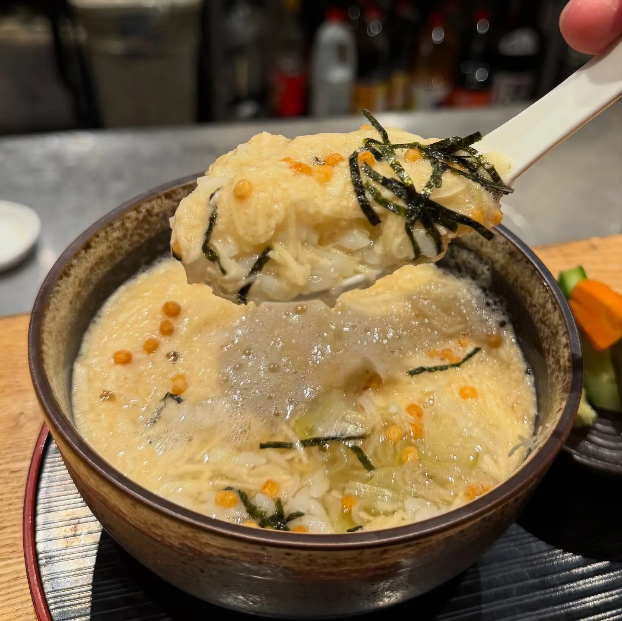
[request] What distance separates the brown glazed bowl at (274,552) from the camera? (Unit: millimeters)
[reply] Depth: 246 millimeters.
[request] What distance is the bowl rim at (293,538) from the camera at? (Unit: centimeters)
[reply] 24.5 centimeters or so.
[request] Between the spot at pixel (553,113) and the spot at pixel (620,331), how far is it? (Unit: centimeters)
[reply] Around 7.6 centimeters.
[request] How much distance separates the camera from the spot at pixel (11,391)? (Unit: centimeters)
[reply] About 32.2 centimeters.
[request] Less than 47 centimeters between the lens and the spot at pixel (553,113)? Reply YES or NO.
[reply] YES
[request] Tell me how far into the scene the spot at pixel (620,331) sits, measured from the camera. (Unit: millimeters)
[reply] It's roughly 310 millimeters from the lens.
